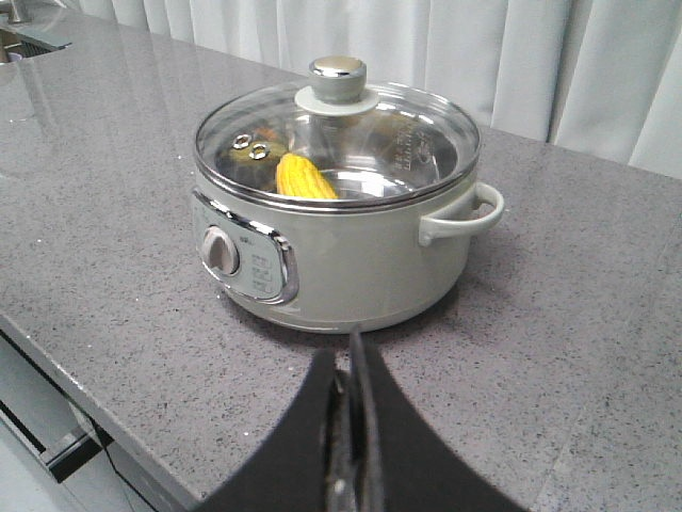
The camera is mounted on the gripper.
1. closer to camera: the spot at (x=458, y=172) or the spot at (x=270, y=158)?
The spot at (x=458, y=172)
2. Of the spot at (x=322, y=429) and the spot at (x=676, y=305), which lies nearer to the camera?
The spot at (x=322, y=429)
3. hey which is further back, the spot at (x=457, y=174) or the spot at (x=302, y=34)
The spot at (x=302, y=34)
